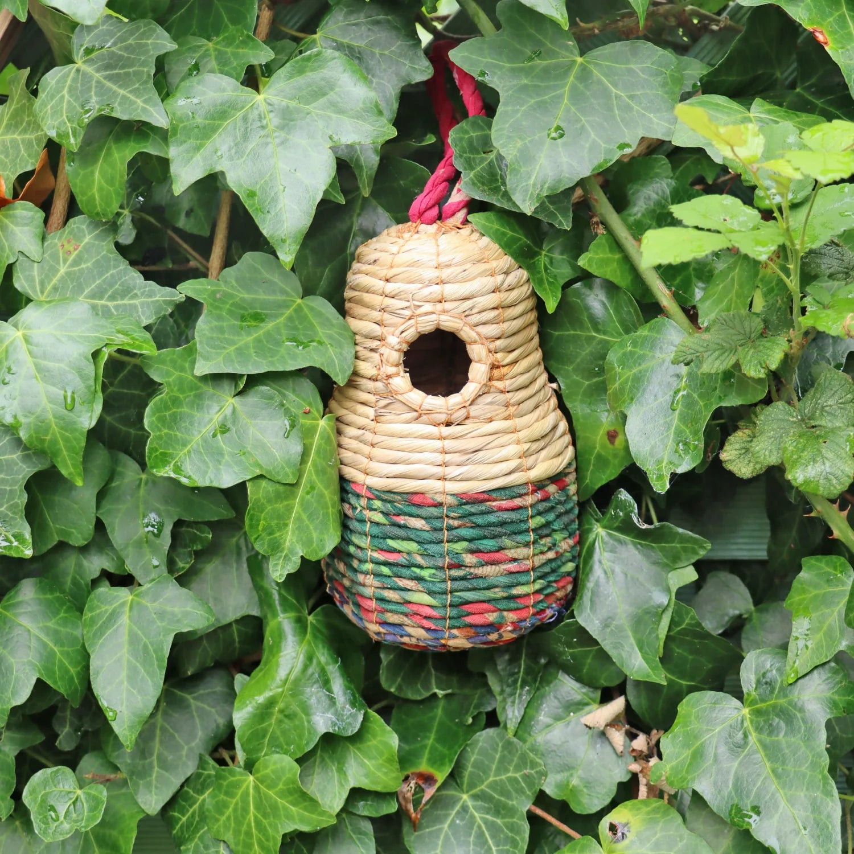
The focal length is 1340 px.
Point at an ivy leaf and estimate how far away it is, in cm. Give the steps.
Position in the image: (273, 138)
Opposite edges: (171, 167), (379, 109)
Apparent span = sqrt((379 - 171)^2 + (167 - 109)^2) = 216 px
Actual span ≈ 9.3 cm
Depth = focal length * actual span / apparent span = 1340 * 9.3 / 216 = 57.7 cm
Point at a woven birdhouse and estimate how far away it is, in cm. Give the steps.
Position in the image: (450, 447)
Opposite edges: (436, 222), (464, 645)
Apparent span = sqrt((464 - 436)^2 + (645 - 222)^2) = 424 px
Actual span ≈ 18.6 cm
Depth = focal length * actual span / apparent span = 1340 * 18.6 / 424 = 58.8 cm
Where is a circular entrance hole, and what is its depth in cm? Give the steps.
Position in the image: (437, 363)
Opposite edges: (409, 345), (467, 381)
Apparent span = sqrt((467 - 409)^2 + (381 - 345)^2) = 68 px
Actual span ≈ 3.5 cm
Depth = focal length * actual span / apparent span = 1340 * 3.5 / 68 = 69.0 cm
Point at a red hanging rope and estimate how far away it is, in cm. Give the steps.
Position in the image: (445, 126)
Opposite edges: (431, 224), (454, 42)
Apparent span = sqrt((454 - 431)^2 + (224 - 42)^2) = 183 px
Actual span ≈ 8.3 cm
Depth = focal length * actual span / apparent span = 1340 * 8.3 / 183 = 60.8 cm
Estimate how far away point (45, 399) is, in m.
0.586
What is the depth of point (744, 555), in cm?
71.9
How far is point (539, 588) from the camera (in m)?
0.602
